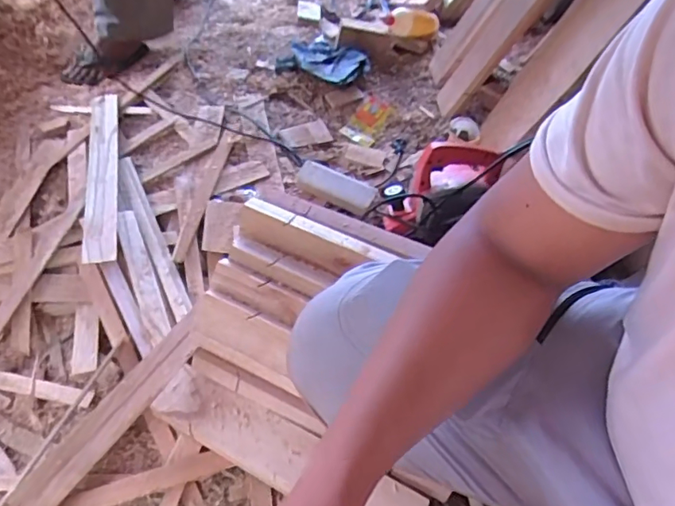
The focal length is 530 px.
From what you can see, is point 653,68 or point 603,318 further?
point 603,318

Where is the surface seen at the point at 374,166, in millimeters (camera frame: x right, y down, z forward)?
(80, -186, 1135)

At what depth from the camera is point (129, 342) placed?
2.809ft

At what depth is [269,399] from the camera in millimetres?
763

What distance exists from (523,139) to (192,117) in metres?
0.706

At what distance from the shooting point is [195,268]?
3.096 feet

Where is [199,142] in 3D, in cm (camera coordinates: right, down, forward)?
(-30.1, -24.1, 113.6)

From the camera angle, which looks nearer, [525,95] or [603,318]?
[603,318]

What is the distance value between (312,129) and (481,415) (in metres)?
0.873

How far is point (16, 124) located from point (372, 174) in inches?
31.33

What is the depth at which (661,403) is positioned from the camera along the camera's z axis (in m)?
0.337

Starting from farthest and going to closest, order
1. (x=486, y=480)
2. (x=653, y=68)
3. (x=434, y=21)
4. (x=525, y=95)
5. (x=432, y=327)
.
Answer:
(x=434, y=21), (x=525, y=95), (x=486, y=480), (x=432, y=327), (x=653, y=68)

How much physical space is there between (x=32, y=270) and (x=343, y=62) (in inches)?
32.65

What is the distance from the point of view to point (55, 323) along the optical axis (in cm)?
88.6

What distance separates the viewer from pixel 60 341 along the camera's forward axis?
86.4 cm

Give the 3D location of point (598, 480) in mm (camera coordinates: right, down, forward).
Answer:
(193, 169, 406)

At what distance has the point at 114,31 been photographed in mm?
1301

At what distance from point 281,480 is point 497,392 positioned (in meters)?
0.382

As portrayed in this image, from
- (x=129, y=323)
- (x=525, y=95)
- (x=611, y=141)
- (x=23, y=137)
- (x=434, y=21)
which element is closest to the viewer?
(x=611, y=141)

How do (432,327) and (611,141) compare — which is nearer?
(611,141)

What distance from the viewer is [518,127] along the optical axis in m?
1.024

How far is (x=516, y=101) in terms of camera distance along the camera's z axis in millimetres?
1050

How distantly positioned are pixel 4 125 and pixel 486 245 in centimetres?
114.2
